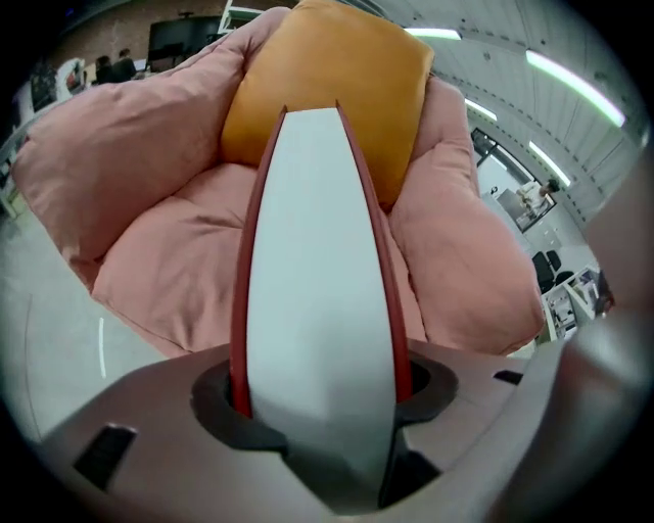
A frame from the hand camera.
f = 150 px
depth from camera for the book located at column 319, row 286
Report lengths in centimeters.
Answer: 5.7 cm
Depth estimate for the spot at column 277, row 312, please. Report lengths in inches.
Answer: 2.2 in
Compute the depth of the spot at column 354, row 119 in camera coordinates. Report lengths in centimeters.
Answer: 19.8 cm
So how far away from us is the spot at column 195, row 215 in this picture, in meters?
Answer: 0.163 m
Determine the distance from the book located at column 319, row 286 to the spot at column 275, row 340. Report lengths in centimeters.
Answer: 2.6 cm
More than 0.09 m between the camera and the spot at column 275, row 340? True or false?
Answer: false
